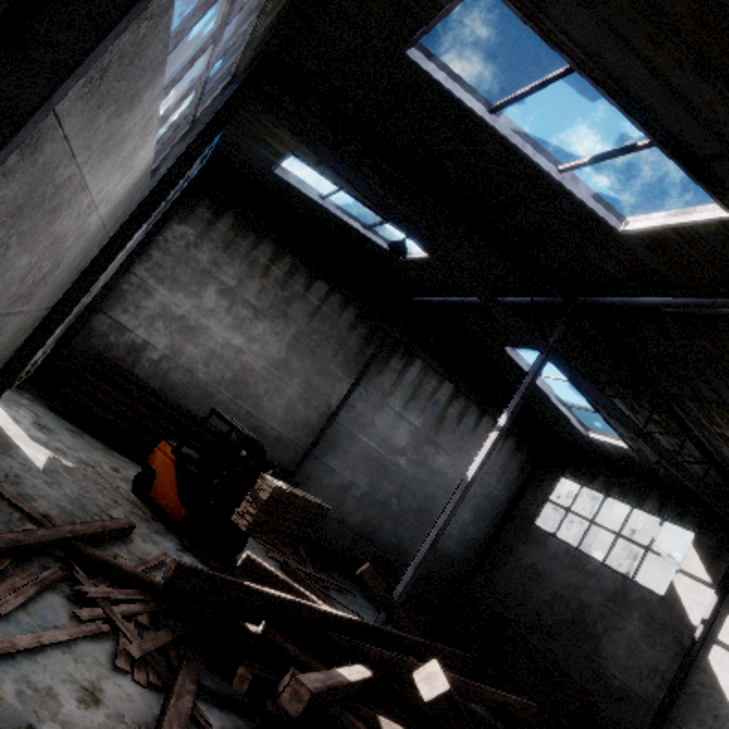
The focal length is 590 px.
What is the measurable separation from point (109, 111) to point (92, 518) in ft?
26.9

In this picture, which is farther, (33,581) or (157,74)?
(33,581)

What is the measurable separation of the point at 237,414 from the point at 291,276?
15.1 ft

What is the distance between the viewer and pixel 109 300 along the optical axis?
16.6m

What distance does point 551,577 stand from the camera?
19462 mm

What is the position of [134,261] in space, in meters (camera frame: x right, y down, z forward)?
(-6.59, -3.03, 16.60)

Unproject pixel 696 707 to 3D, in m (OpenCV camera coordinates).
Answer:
(7.59, 7.73, 14.35)

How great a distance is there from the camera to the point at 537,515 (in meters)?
21.5

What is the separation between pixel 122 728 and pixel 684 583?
48.8 feet

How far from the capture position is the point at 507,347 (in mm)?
18120

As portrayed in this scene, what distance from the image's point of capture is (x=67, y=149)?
3398mm

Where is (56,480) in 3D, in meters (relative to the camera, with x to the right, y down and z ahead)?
(-5.41, 1.96, 10.53)

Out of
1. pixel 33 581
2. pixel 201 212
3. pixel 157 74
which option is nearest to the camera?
pixel 157 74

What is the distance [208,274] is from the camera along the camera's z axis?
17.6 metres

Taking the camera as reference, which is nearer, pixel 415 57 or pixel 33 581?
pixel 33 581

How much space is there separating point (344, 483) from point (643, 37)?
16.5 meters

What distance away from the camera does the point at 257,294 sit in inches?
716

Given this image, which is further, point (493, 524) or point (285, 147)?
point (493, 524)

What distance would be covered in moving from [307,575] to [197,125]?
12.1 meters

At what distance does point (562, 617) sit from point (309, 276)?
506 inches

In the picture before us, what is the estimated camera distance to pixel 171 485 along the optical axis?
41.0 feet

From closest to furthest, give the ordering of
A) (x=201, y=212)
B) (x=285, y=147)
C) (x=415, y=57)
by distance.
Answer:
(x=415, y=57) → (x=285, y=147) → (x=201, y=212)

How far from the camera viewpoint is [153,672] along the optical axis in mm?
7034
